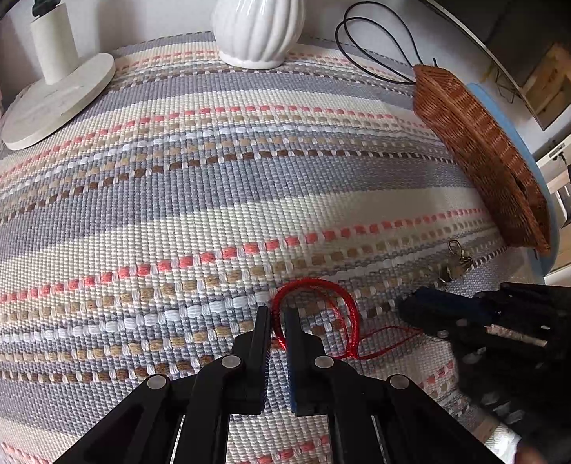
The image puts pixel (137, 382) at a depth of 0.094 m.
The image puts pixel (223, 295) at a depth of 0.127 m.
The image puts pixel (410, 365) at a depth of 0.136 m.
